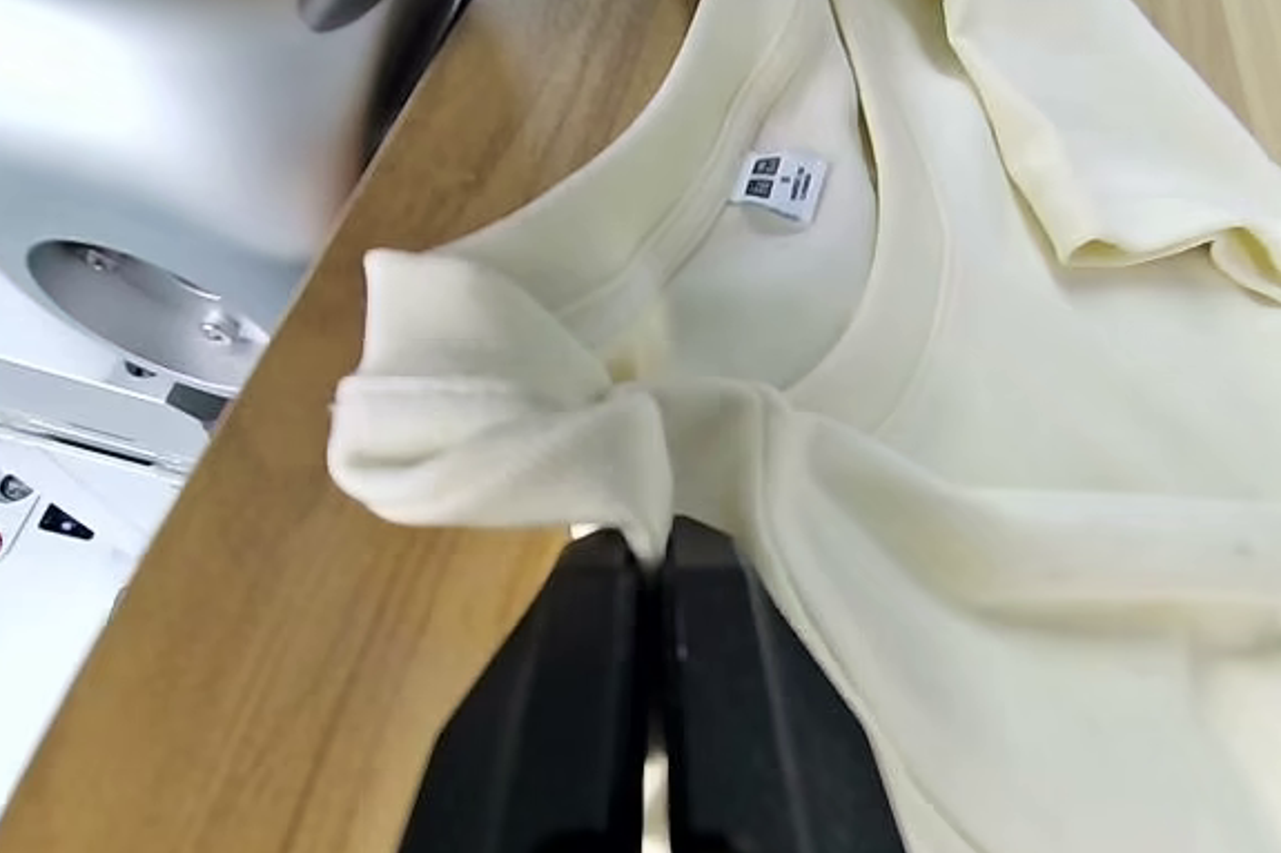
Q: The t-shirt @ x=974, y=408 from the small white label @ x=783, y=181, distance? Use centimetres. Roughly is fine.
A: Best guess: 7 centimetres.
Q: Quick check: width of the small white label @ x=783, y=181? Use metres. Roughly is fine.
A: Somewhere near 0.02 metres.
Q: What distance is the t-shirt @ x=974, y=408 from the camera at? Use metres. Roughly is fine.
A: Looks like 0.15 metres.
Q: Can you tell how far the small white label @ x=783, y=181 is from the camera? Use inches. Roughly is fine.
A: It's about 6 inches away.
